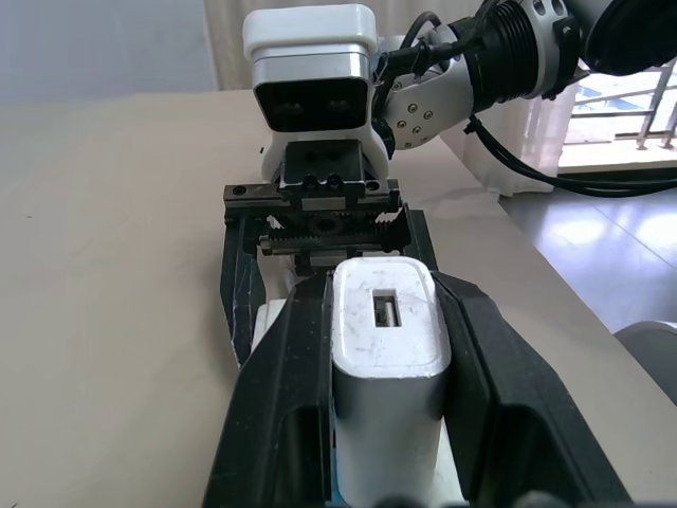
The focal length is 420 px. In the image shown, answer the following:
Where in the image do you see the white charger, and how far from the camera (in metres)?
[386,365], 0.073 metres

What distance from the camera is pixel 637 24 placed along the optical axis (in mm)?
207

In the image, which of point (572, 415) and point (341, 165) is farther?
point (341, 165)

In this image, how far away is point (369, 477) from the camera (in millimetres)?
88

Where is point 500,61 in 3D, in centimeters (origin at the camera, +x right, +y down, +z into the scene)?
(9.3, -11.1, 23.7)

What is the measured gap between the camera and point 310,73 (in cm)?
13.3

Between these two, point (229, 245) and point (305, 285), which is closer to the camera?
point (305, 285)

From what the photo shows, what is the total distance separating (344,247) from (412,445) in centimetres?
11.3

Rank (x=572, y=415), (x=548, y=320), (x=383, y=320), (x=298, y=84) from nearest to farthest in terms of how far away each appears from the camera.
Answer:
(x=572, y=415) → (x=383, y=320) → (x=298, y=84) → (x=548, y=320)

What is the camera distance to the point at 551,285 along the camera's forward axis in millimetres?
209

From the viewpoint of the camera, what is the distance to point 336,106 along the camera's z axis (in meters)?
0.151

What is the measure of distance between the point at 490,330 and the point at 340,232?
11.8 cm

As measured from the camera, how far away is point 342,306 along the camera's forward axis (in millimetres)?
85

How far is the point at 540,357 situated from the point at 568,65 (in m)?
0.235

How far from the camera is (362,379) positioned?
0.071 metres

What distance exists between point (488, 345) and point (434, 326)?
13 millimetres

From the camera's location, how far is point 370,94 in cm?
14.7

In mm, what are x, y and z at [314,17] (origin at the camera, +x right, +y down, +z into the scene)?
(-8, -76, 133)
